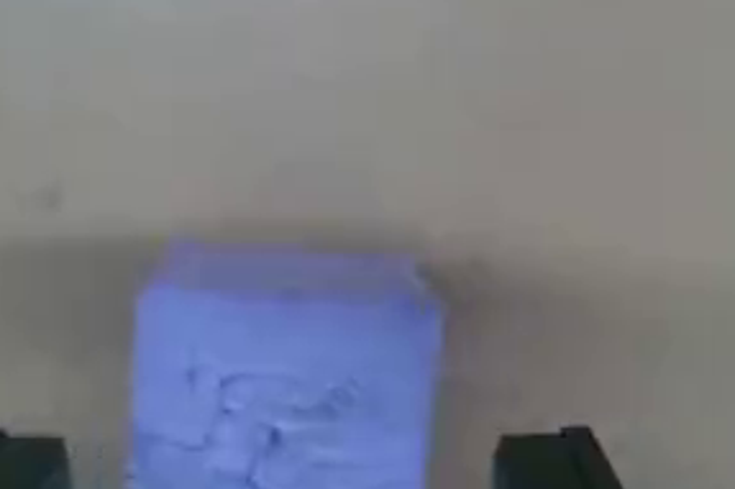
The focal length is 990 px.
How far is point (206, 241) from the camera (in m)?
0.243
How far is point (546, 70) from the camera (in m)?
0.246
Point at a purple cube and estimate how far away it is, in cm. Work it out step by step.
Location: (282, 362)
Opposite edges: (134, 416), (428, 436)
Size in pixels = √((428 - 134)² + (436 - 416)²) = 295 px
True size ≈ 5.4 cm
Distance = focal length · true size / size in pixels = 990 · 5.4 / 295 = 18.1 cm
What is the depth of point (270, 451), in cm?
17.9
